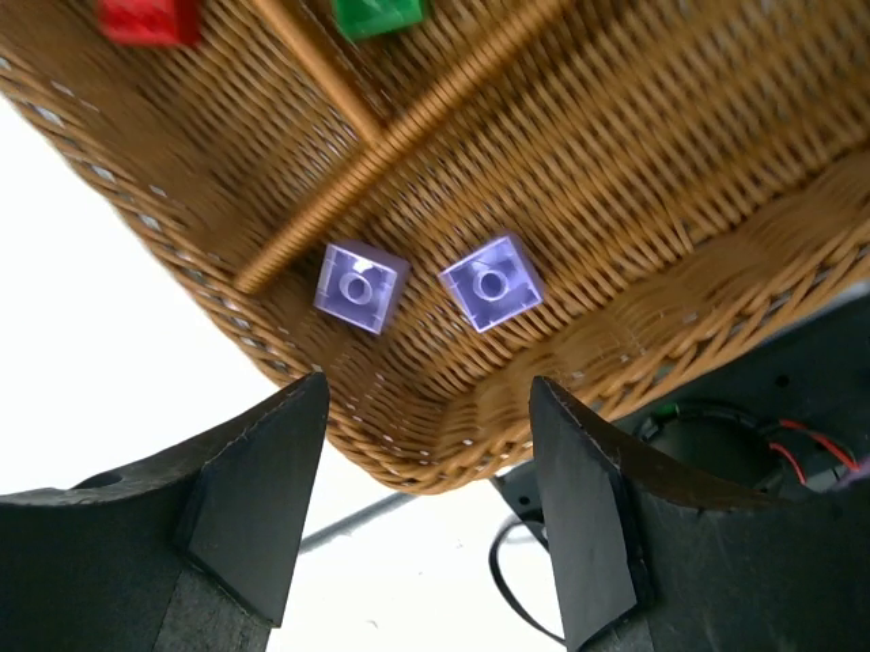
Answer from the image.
**If a pan meant to centre the red lego at column 128, row 21 went the right way but far too far, which edge of the view would the red lego at column 128, row 21 drift toward, left or right?**
right

**If a rail moved the gripper sideways until it reached the red lego at column 128, row 21, would it carry the gripper right or left in the camera image?**
left

